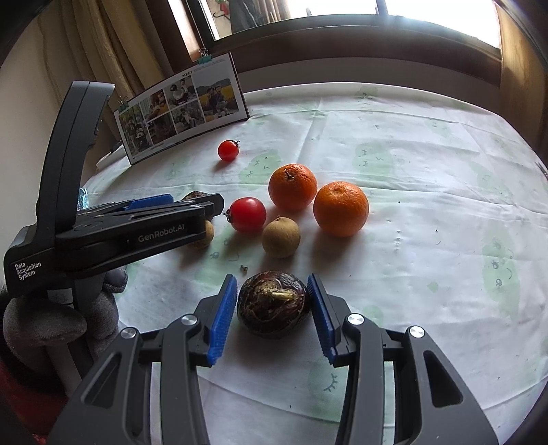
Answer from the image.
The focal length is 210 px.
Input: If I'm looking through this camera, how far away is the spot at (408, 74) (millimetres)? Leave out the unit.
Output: 421
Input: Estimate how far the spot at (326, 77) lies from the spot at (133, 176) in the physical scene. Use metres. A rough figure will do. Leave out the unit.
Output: 0.62
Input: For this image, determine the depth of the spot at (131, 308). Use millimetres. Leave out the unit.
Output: 147
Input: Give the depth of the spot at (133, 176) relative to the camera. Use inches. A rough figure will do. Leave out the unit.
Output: 14
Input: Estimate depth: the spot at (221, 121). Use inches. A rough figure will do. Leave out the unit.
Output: 14
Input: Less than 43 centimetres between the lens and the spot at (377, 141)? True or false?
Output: true
